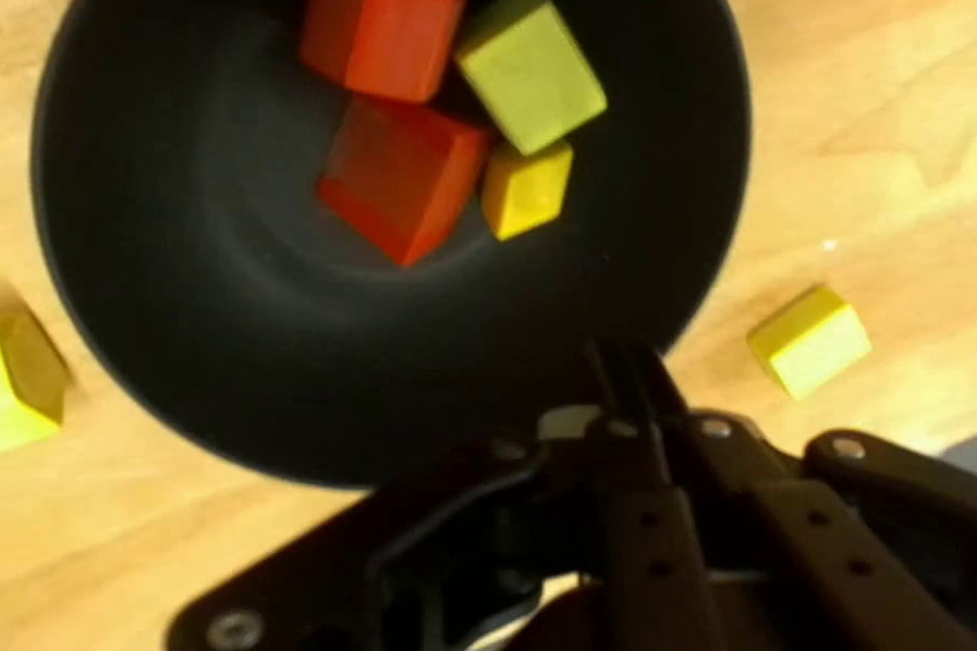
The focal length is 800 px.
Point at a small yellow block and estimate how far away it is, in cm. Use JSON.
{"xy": [527, 192], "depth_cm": 24.3}
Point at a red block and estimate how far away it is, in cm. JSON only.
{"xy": [398, 31], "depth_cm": 19.6}
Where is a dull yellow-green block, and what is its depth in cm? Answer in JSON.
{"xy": [540, 74], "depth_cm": 21.3}
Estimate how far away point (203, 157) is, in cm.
22.9
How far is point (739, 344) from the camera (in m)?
0.329
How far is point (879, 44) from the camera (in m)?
0.274
